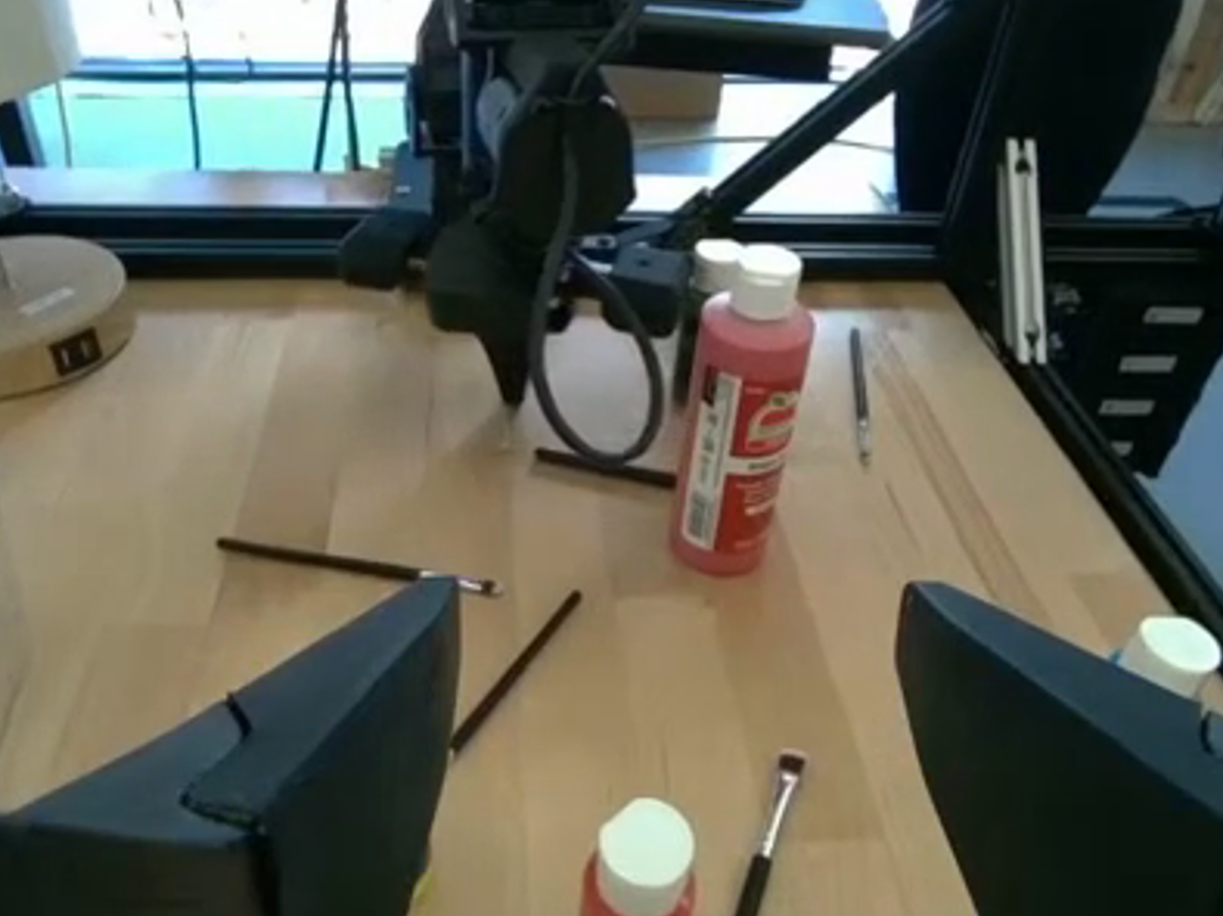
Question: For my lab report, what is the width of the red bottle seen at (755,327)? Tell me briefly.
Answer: Probably around 0.045m.

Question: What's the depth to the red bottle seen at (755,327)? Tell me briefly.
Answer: That's 0.421m.

